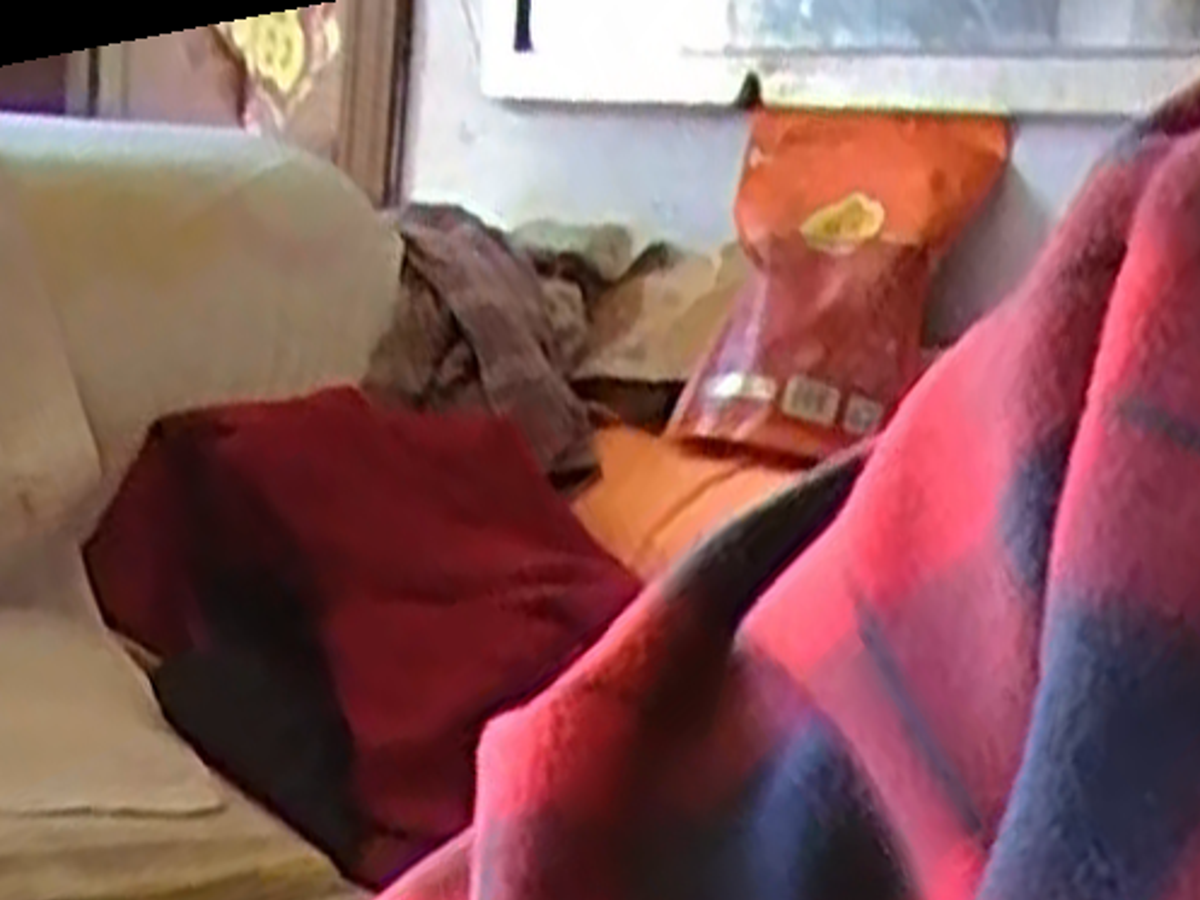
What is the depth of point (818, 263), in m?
1.281
